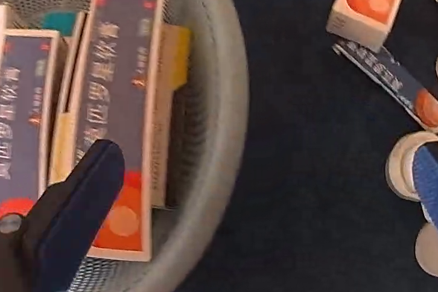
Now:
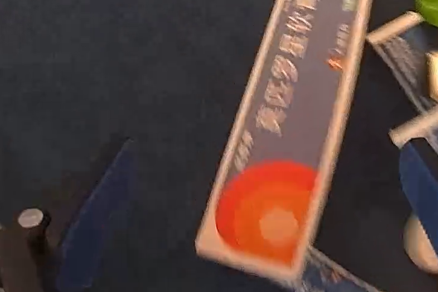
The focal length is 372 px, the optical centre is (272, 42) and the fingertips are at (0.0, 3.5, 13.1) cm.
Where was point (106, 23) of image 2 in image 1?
out of view
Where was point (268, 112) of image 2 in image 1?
out of view
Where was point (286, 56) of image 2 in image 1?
out of view
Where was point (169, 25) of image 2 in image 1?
out of view
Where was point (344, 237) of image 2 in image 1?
[402, 49]
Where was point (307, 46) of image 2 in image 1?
out of view
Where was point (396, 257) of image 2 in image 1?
[432, 73]
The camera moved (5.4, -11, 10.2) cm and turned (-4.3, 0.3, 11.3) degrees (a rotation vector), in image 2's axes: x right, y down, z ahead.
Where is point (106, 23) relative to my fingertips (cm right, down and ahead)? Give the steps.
Same point in image 1: out of view, so can't triangulate
Estimated depth ≈ 17.5 cm
Right of the camera ≈ -8.4 cm
Down from the camera ≈ -1.0 cm
Offset = (right, down, depth) - fingertips = (-8.4, -1.0, 17.5) - (0.0, 3.5, 13.1) = (-8.4, -4.5, 4.4) cm
If I closed now, would that point be between the fingertips? no
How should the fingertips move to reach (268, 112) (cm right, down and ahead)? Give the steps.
Same point in image 1: out of view, so can't triangulate
Estimated depth ≈ 12.9 cm
Right of the camera = (x - centre x) · depth / focal length = (268 - 272) · 12.9 / 372 = -0.1 cm
Down from the camera = (y - centre y) · depth / focal length = (112 - 42) · 12.9 / 372 = 2.4 cm
Offset = (right, down, depth) - fingertips = (-0.1, 2.4, 12.9) - (0.0, 3.5, 13.1) = (-0.1, -1.1, -0.2) cm
If I closed now, would that point be between the fingertips? yes
